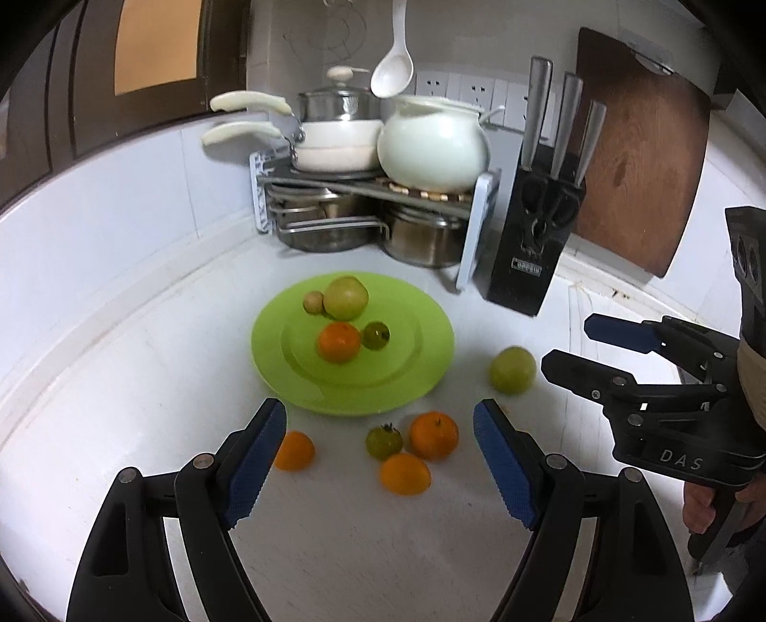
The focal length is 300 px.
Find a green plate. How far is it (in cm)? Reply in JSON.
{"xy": [397, 374], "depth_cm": 28.3}
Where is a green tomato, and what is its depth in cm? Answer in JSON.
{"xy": [384, 441], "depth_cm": 21.2}
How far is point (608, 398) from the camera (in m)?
0.10
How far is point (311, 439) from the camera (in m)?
0.23
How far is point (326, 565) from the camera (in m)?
0.15
